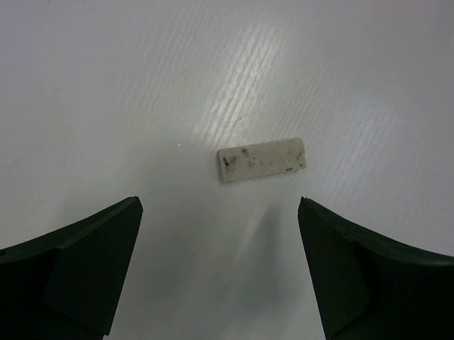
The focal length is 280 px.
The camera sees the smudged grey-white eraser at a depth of 17.2 cm.
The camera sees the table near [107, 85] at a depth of 17.0 cm.
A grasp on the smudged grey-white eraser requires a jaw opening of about 2.1 cm.
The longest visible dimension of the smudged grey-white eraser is 5.5 cm.
